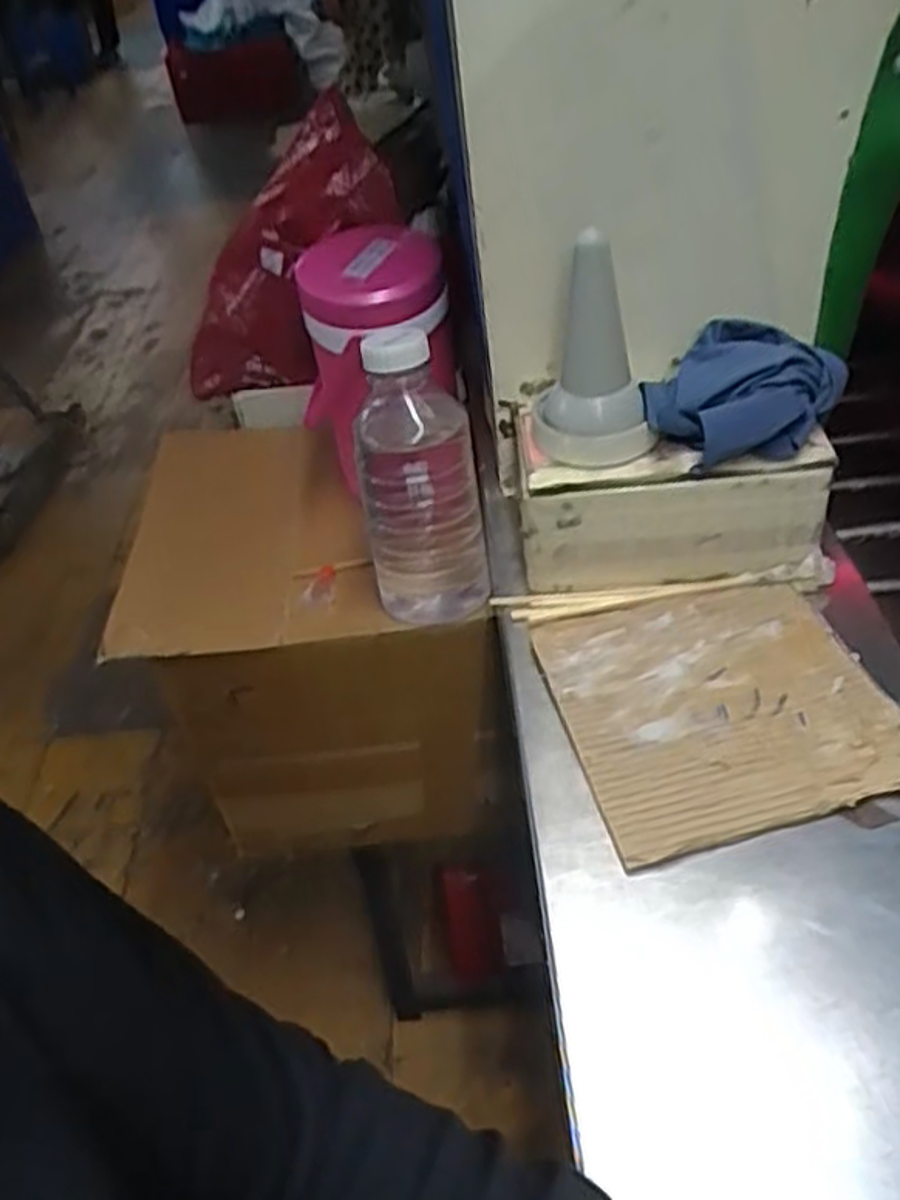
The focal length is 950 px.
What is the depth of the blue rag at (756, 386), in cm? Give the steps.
Edge pixels: (640, 386), (846, 386)
True span ≈ 13.1 cm
Span in pixels = 846 − 640 = 206 px
Depth = focal length × true span ÷ span in pixels = 950 × 13.1 ÷ 206 = 60.4 cm
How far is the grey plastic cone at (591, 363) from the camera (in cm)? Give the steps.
Edge pixels: (578, 235), (632, 461)
True span ≈ 14.4 cm
Span in pixels = √((632 − 578)² + (461 − 235)²) = 232 px
Depth = focal length × true span ÷ span in pixels = 950 × 14.4 ÷ 232 = 59.0 cm
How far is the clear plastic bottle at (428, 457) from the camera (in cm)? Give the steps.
Edge pixels: (395, 329), (438, 624)
True span ≈ 22.6 cm
Span in pixels = √((438 − 395)² + (624 − 329)²) = 298 px
Depth = focal length × true span ÷ span in pixels = 950 × 22.6 ÷ 298 = 72.0 cm
